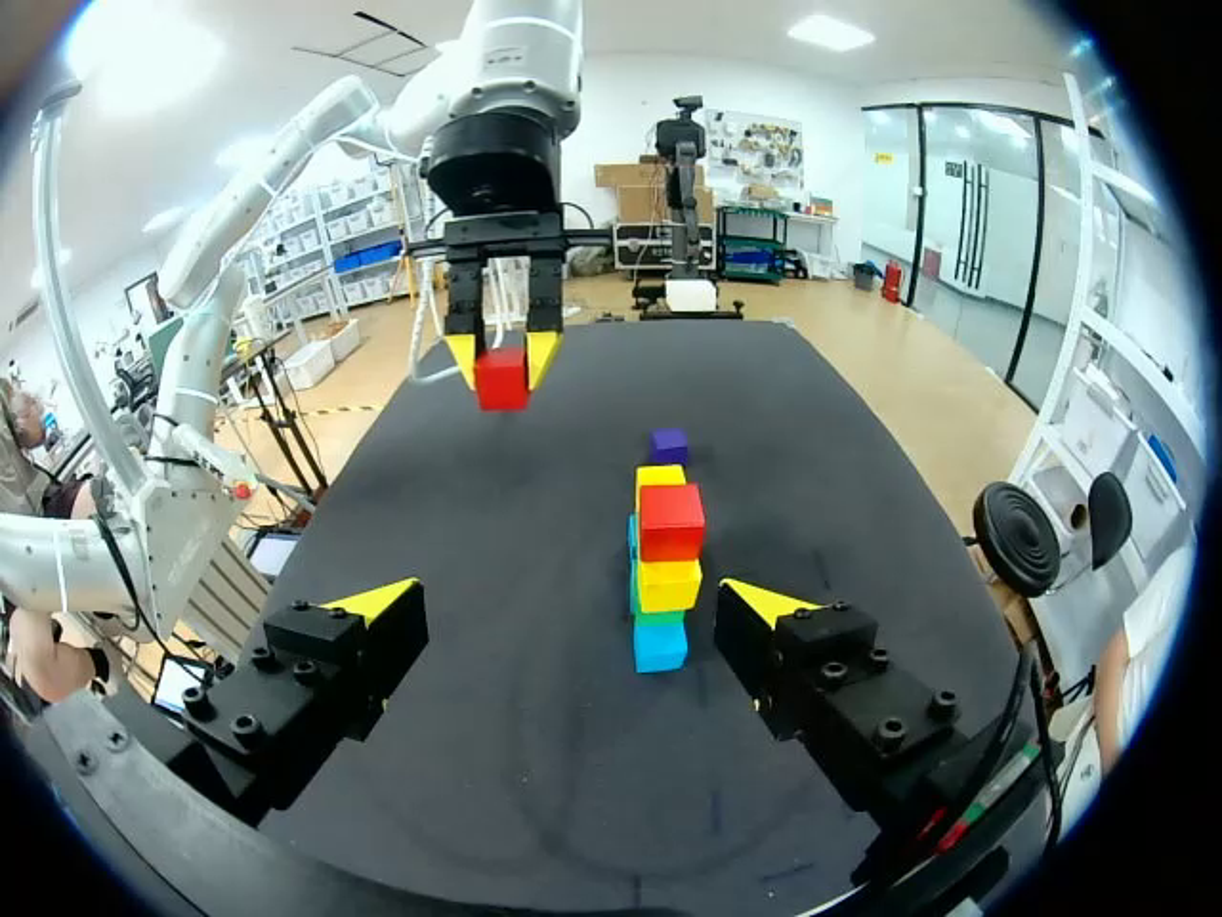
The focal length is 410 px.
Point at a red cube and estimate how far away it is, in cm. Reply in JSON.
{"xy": [673, 514], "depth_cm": 19.2}
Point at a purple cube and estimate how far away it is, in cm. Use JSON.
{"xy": [669, 444], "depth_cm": 37.8}
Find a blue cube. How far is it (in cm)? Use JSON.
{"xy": [659, 644], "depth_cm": 22.0}
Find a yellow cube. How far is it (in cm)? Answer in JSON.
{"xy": [669, 583], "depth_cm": 19.5}
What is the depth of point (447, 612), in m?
0.28
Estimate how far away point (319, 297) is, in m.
4.04
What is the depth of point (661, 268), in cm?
357.1
